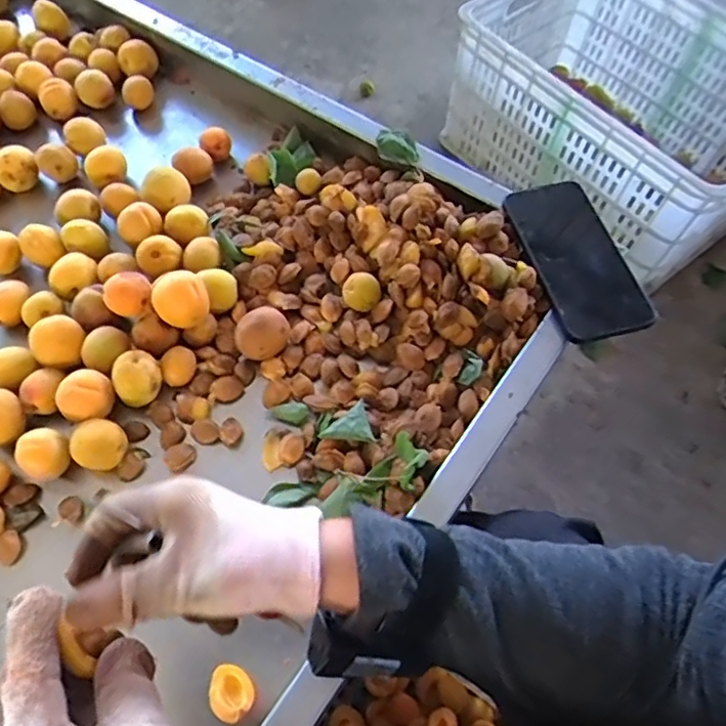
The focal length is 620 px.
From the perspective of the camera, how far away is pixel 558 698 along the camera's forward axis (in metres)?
0.335

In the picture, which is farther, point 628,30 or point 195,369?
point 628,30

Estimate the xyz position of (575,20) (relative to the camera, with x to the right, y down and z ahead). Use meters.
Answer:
(0.439, -0.712, 1.288)

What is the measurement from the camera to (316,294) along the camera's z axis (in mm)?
582

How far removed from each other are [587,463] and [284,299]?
66.2 cm

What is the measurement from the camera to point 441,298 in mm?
558

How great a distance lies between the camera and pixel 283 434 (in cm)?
52.6

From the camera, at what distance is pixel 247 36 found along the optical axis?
143.6 cm

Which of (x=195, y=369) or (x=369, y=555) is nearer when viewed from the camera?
(x=369, y=555)

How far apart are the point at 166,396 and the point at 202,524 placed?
254mm

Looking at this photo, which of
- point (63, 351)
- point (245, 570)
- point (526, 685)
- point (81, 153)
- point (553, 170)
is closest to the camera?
point (245, 570)

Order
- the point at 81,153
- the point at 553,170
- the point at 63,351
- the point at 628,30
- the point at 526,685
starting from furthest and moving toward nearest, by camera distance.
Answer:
the point at 628,30 → the point at 553,170 → the point at 81,153 → the point at 63,351 → the point at 526,685

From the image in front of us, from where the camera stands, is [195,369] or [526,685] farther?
[195,369]

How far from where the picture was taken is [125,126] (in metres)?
0.728

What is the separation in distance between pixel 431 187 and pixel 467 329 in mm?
148

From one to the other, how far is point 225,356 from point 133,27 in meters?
0.473

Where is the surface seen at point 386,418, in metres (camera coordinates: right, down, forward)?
(0.019, 0.047, 0.532)

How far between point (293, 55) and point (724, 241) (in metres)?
1.001

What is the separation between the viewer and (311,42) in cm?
141.7

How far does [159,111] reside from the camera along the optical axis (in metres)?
0.725

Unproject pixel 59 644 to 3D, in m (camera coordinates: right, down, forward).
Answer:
(-0.148, 0.136, 0.296)

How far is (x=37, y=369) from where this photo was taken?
53.4cm

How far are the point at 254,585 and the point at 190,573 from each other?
1.24 inches
